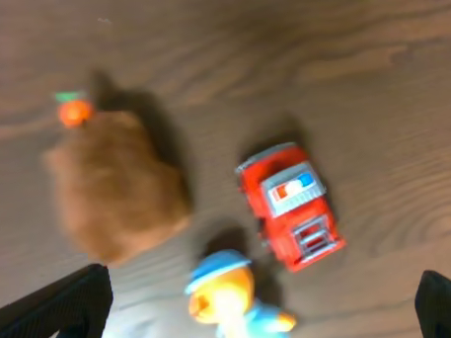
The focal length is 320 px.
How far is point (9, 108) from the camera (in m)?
0.274
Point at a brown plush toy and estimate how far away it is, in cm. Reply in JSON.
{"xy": [121, 202], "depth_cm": 20.9}
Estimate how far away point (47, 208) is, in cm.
27.6
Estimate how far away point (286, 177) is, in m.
0.237
